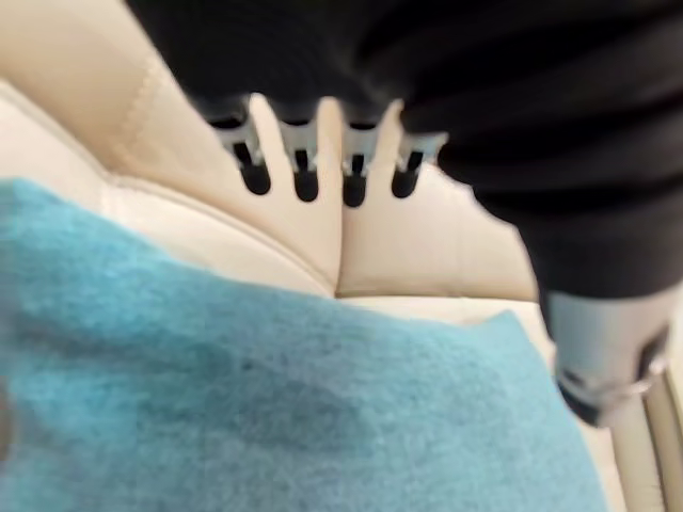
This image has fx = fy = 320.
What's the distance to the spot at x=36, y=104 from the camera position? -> about 12.3cm
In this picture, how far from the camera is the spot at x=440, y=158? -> about 7.7cm
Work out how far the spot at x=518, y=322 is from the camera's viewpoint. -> about 23.1cm
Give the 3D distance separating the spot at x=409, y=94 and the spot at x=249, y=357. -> about 10.6cm
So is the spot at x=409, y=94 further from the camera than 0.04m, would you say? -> yes
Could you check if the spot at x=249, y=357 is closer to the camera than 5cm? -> no
